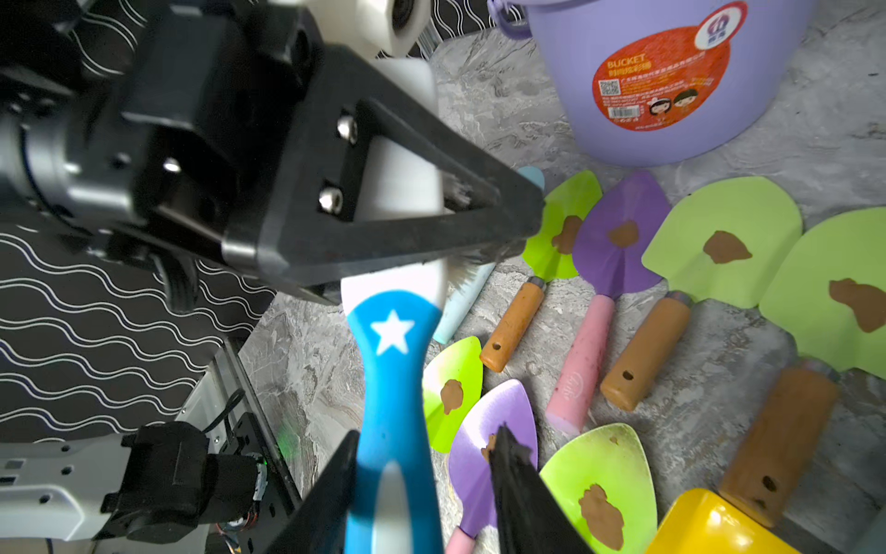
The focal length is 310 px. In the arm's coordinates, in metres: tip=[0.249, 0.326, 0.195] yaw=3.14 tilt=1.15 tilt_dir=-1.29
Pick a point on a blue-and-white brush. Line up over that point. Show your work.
Blue-and-white brush: at (391, 358)
Where the gripper would land: (445, 450)
Error right in the image ≈ -0.001 m
Error up in the image ≈ 0.018 m
Image right, in the arm's axes = (cos(yaw), sin(yaw)) = (cos(3.14), sin(3.14)) = (-1.000, 0.002)
Image up, in the arm's axes = (-sin(yaw), cos(yaw)) = (-0.002, -1.000)
Move = error right × image right + error up × image up = -0.001 × (-1.000, 0.002) + 0.018 × (-0.002, -1.000) = (0.001, -0.018) m
New position = tip + move = (0.249, 0.326) + (0.001, -0.018) = (0.250, 0.308) m
Distance to move = √(0.001² + (-0.018)²) = 0.018 m
Already lined up (within 0.02 m)? 0.018 < 0.02, so yes
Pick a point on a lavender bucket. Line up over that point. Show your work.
Lavender bucket: at (672, 95)
Where the gripper would land: (445, 450)
Error right in the image ≈ 0.135 m
Error up in the image ≈ 0.205 m
Image right, in the arm's axes = (cos(yaw), sin(yaw)) = (cos(3.14), sin(3.14)) = (-1.000, 0.002)
Image up, in the arm's axes = (-sin(yaw), cos(yaw)) = (-0.002, -1.000)
Move = error right × image right + error up × image up = 0.135 × (-1.000, 0.002) + 0.205 × (-0.002, -1.000) = (-0.135, -0.205) m
New position = tip + move = (0.249, 0.326) + (-0.135, -0.205) = (0.114, 0.121) m
Distance to move = √((-0.135)² + (-0.205)²) = 0.245 m
Already lined up (within 0.02 m)? 0.245 ≥ 0.02, so no
